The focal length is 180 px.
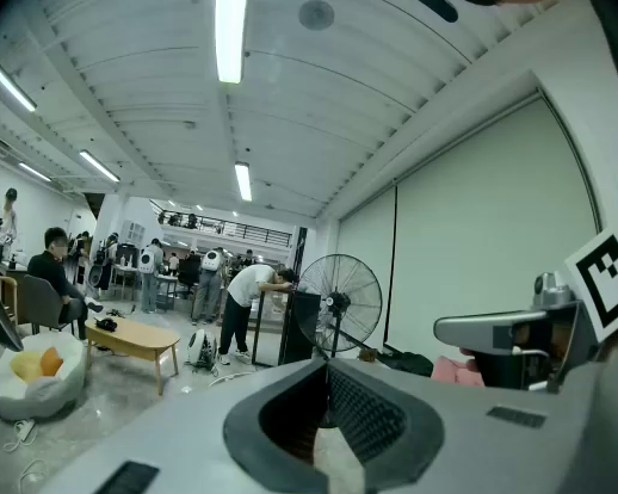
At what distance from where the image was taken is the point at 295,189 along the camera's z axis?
360.8 centimetres

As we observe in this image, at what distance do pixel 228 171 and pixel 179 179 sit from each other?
1.556m

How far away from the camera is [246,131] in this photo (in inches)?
87.17

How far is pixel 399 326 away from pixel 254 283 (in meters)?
1.812

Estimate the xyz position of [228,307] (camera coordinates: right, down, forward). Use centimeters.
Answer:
(-109.6, 78.9, 225.4)

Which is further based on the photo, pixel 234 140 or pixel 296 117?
pixel 234 140

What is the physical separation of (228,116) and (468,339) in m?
2.775

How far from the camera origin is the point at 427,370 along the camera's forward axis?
98.2cm

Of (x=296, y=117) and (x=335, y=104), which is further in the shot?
(x=296, y=117)

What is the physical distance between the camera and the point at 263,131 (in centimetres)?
219.4

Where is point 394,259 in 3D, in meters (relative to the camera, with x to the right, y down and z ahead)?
(0.997, 0.134, 1.967)

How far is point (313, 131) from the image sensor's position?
6.836 ft

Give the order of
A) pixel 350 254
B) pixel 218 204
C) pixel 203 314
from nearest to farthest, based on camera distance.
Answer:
pixel 350 254
pixel 203 314
pixel 218 204

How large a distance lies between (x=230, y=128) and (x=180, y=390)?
3.073 meters

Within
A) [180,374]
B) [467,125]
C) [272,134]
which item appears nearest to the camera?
[467,125]

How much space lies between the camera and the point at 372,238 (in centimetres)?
250.7

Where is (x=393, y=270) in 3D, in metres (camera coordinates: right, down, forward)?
(0.973, 0.259, 1.938)

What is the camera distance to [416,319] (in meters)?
1.449

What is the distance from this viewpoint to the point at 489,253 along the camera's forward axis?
92.4cm

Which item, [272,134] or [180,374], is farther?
[272,134]

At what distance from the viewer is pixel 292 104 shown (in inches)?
67.93

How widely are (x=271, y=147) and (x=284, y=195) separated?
1474 millimetres

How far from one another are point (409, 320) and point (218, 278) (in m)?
3.591
